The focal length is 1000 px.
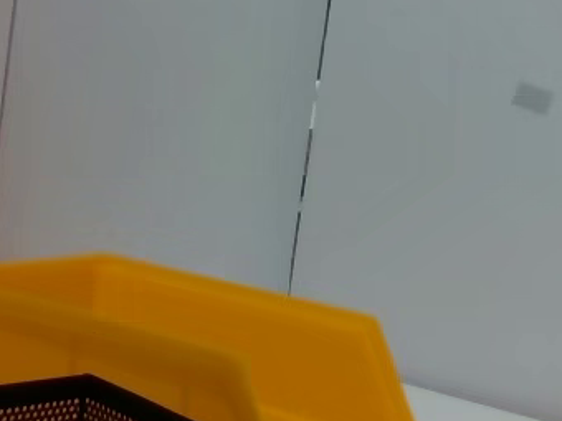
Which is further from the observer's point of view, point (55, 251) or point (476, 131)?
point (476, 131)

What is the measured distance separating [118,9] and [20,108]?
0.110 meters

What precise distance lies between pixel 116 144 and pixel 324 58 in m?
0.305

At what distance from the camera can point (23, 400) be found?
0.372 metres

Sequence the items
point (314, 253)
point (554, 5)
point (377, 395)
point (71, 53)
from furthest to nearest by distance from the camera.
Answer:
point (314, 253) → point (554, 5) → point (71, 53) → point (377, 395)

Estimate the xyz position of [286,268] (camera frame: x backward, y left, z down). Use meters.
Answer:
(-0.953, -0.005, 0.054)

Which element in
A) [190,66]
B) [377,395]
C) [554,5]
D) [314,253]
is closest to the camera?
[377,395]

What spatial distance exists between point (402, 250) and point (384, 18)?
21.1 centimetres

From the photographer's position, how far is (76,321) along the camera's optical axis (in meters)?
0.448

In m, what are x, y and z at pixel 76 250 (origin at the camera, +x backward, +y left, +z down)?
(-0.677, 0.138, 0.027)

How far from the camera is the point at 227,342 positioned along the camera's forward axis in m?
0.560

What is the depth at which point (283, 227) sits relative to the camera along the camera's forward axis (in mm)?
934

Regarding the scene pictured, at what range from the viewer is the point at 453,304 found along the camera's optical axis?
0.894 meters

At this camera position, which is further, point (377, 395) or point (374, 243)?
point (374, 243)

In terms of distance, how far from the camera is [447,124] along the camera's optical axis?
2.923 feet

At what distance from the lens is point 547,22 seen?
852 millimetres

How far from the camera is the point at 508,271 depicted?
87.2 cm

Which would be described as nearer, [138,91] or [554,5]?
[138,91]

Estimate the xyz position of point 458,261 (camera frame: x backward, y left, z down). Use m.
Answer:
(-0.891, -0.155, 0.044)

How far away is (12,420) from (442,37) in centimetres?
61.8

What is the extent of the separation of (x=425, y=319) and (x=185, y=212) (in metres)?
0.253

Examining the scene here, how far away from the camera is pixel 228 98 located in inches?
32.05

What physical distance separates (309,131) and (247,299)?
412 millimetres
